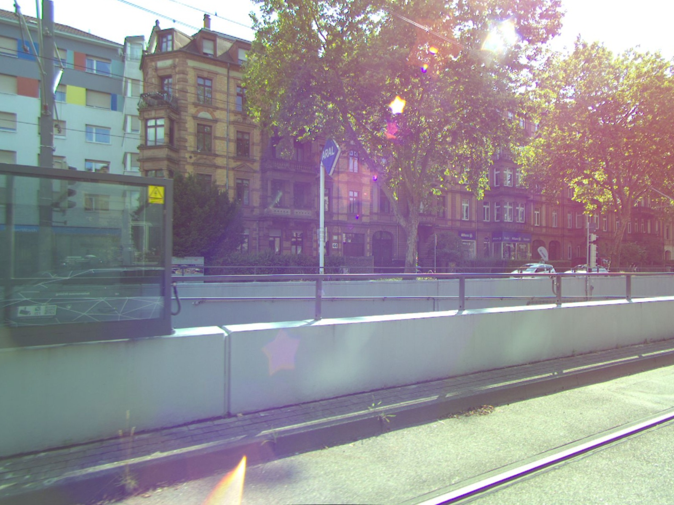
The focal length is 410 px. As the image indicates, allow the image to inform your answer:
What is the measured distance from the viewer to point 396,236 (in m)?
39.4

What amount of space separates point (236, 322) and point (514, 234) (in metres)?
41.2

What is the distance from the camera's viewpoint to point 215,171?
3091cm

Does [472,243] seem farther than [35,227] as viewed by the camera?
Yes

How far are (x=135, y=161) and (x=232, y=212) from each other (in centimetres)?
1216

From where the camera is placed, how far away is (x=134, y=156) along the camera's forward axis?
2897 cm

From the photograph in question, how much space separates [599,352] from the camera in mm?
6110

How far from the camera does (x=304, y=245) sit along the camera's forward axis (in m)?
34.4

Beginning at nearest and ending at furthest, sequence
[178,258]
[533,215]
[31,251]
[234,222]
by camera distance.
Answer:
[31,251], [178,258], [234,222], [533,215]

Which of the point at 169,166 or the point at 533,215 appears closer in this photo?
the point at 169,166

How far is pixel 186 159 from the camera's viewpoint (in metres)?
29.9

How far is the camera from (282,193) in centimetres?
3349

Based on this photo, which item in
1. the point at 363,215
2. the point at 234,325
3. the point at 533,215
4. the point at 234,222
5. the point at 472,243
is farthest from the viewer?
the point at 533,215

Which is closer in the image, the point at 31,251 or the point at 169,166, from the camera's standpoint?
the point at 31,251

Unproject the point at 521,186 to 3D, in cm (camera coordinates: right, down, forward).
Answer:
(2101, -721, 4717)

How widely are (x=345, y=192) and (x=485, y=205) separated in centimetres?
1857

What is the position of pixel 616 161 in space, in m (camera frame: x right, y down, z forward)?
(22.28, -7.00, 33.12)

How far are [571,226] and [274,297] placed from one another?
53.1m

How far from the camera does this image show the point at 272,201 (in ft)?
129

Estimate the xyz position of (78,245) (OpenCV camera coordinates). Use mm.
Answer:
(-1823, -47, 2925)

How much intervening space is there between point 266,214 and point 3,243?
29.1 m

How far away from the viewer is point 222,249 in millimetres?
25415

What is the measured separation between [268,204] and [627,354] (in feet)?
91.5
